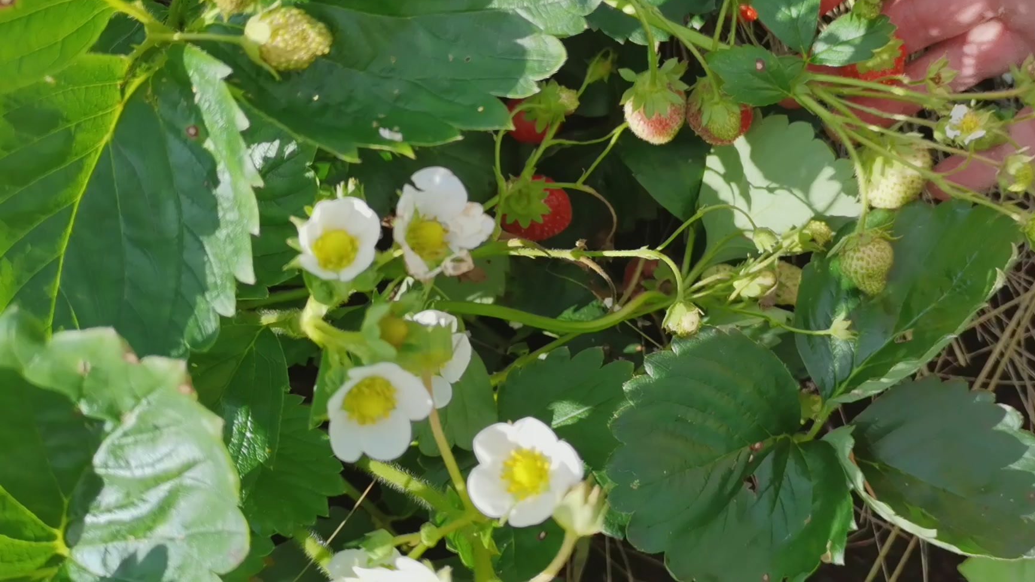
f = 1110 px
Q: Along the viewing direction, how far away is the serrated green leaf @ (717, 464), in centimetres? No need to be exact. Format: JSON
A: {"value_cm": 26}
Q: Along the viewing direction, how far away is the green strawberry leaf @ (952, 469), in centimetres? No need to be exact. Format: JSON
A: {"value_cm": 27}
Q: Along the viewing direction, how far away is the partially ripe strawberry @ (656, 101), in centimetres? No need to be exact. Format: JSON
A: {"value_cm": 25}
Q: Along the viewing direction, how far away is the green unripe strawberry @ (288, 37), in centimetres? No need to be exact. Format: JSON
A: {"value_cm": 21}
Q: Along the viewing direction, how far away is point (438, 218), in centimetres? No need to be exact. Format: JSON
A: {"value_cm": 20}
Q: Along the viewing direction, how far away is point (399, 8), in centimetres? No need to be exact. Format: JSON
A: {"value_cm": 22}
